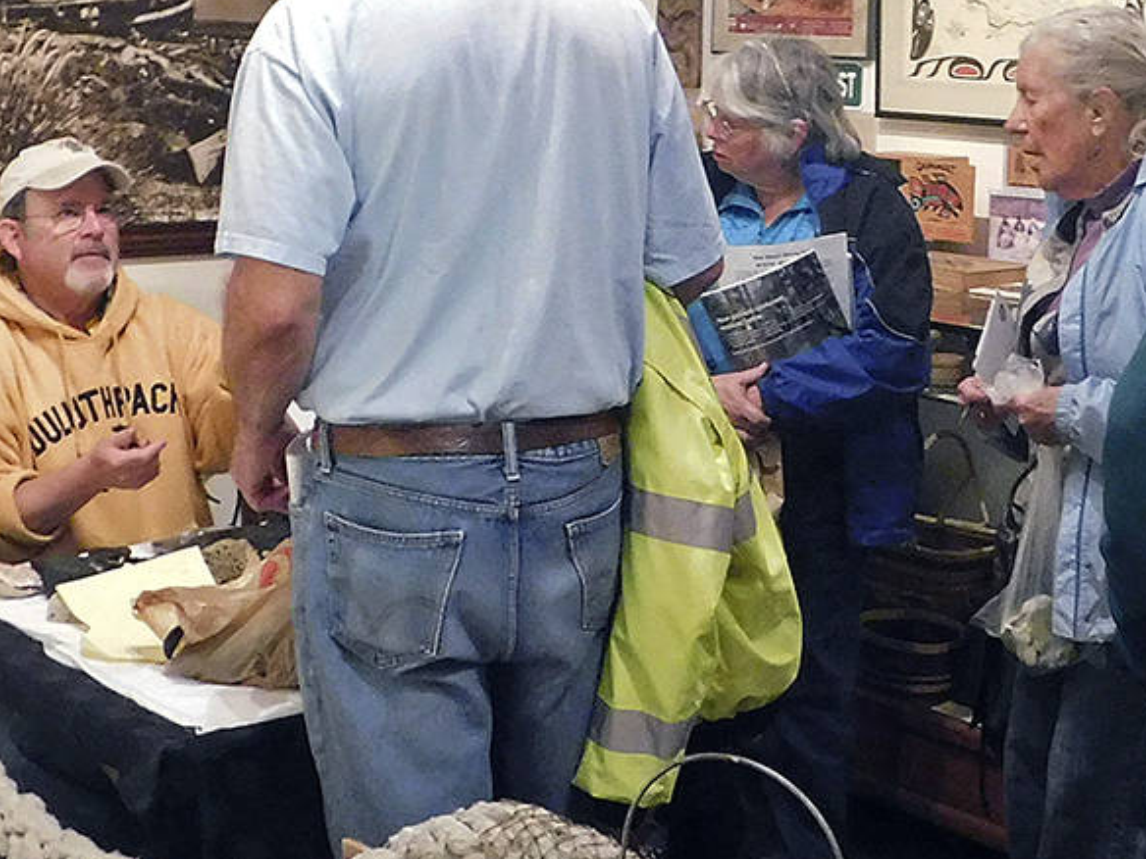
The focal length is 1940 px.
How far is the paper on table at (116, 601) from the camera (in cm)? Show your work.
Endpoints: (71, 620), (213, 574)
Physical size ~ 22.6 cm
Size in pixels = sqrt((213 - 71)**2 + (620 - 574)**2) = 149 px
Depth = focal length * physical size / size in pixels = 1940 * 22.6 / 149 = 294.3 cm
